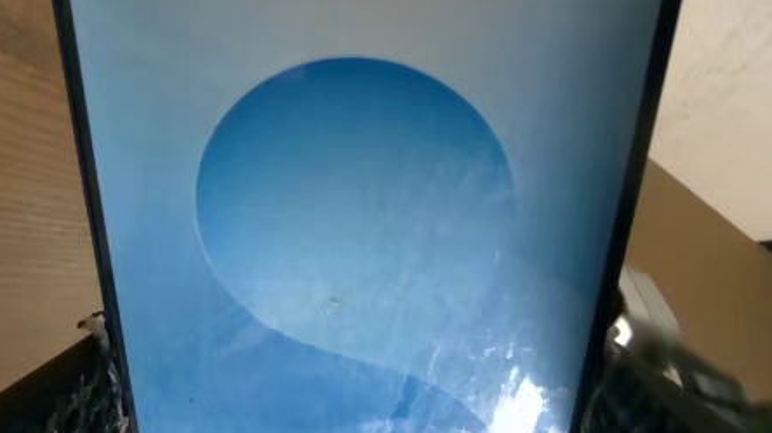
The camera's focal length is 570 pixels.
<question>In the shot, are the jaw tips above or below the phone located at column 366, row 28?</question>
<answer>below</answer>
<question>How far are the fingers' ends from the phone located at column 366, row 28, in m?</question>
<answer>0.057 m</answer>
